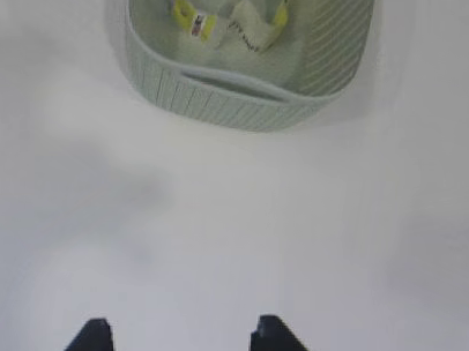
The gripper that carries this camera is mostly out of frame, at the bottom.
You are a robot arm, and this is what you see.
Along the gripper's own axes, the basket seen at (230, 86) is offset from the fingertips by 3.6 cm to the right, 0.3 cm up and 24.4 cm forward.
